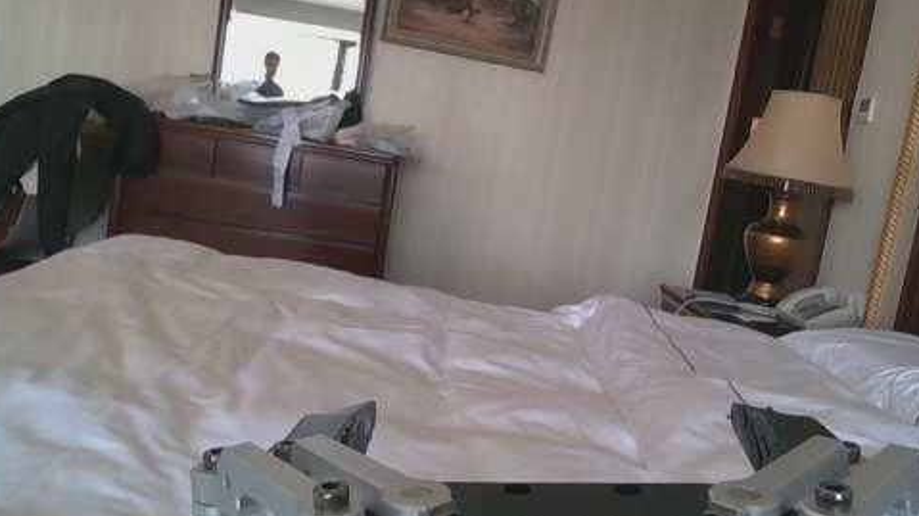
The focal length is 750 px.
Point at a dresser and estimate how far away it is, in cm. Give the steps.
Pixel: (206, 196)
Edges: (147, 177), (390, 215)
Size in pixels = sqrt((390 - 147)**2 + (215 - 177)**2) = 246 px
True size ~ 102.7 cm
Depth = focal length * true size / size in pixels = 750 * 102.7 / 246 = 313.1 cm
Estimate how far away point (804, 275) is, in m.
2.732
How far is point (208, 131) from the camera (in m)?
3.142
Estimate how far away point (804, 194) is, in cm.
264.2
